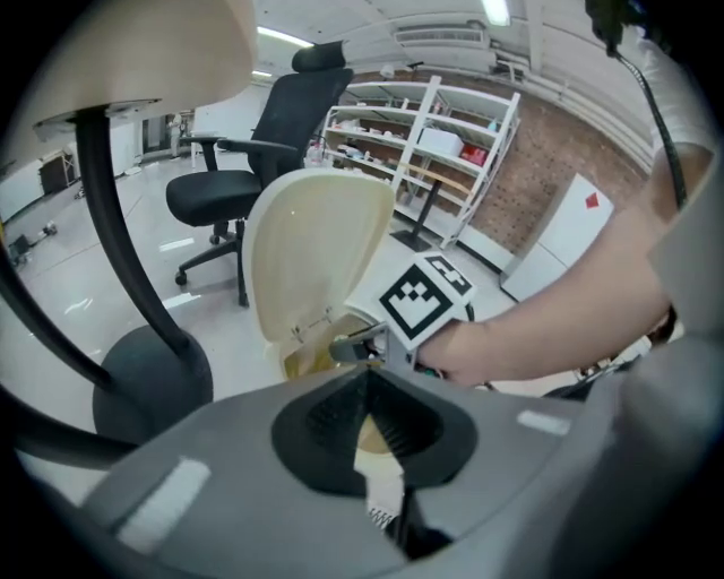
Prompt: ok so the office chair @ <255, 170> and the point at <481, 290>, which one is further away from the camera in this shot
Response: The point at <481, 290>

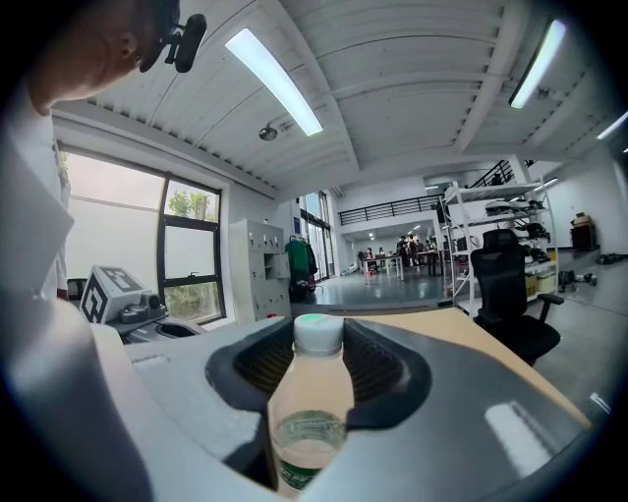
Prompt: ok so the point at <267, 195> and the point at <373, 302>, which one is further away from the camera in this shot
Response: The point at <267, 195>

